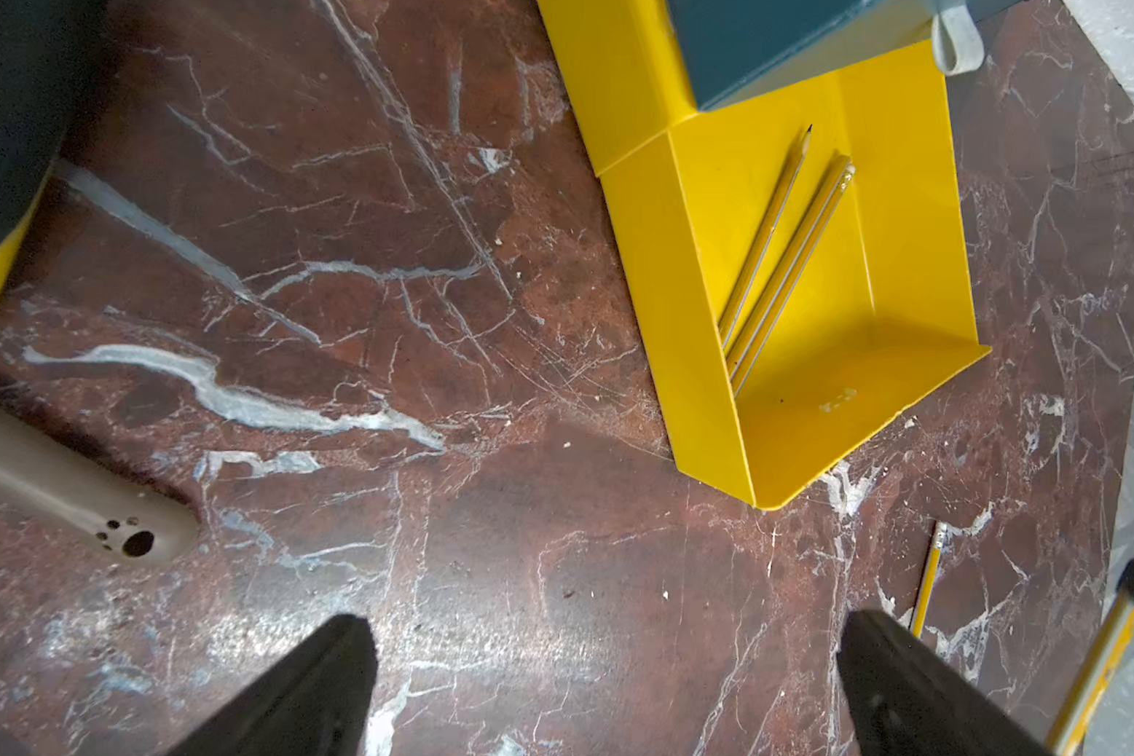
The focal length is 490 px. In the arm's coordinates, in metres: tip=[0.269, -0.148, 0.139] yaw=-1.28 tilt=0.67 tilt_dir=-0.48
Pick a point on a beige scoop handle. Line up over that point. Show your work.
Beige scoop handle: at (106, 500)
Where the gripper would land: (458, 484)
Error right in the image ≈ -0.107 m
Error up in the image ≈ 0.011 m (measured parallel to the ground, though from here the point appears below the landing spot)
Image right, in the arm's axes = (cos(yaw), sin(yaw)) = (cos(-1.28), sin(-1.28)) = (0.287, -0.958)
Image up, in the arm's axes = (-sin(yaw), cos(yaw)) = (0.958, 0.287)
Move = error right * image right + error up * image up = -0.107 * (0.287, -0.958) + 0.011 * (0.958, 0.287) = (-0.020, 0.106) m
Target = tip + move = (0.269, -0.148) + (-0.020, 0.106) = (0.249, -0.042) m
Length of the move = sqrt((-0.020)^2 + 0.106^2) = 0.108 m
Lined up to begin with (within 0.02 m)? 0.108 >= 0.02, so no
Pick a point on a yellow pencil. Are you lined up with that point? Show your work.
Yellow pencil: at (795, 151)
Where the gripper would land: (458, 484)
Error right in the image ≈ 0.191 m
Error up in the image ≈ 0.162 m
Image right, in the arm's axes = (cos(yaw), sin(yaw)) = (cos(-1.28), sin(-1.28)) = (0.287, -0.958)
Image up, in the arm's axes = (-sin(yaw), cos(yaw)) = (0.958, 0.287)
Move = error right * image right + error up * image up = 0.191 * (0.287, -0.958) + 0.162 * (0.958, 0.287) = (0.210, -0.136) m
Target = tip + move = (0.269, -0.148) + (0.210, -0.136) = (0.479, -0.284) m
Length of the move = sqrt(0.210^2 + (-0.136)^2) = 0.250 m
Lined up (within 0.02 m)? 0.250 >= 0.02, so no
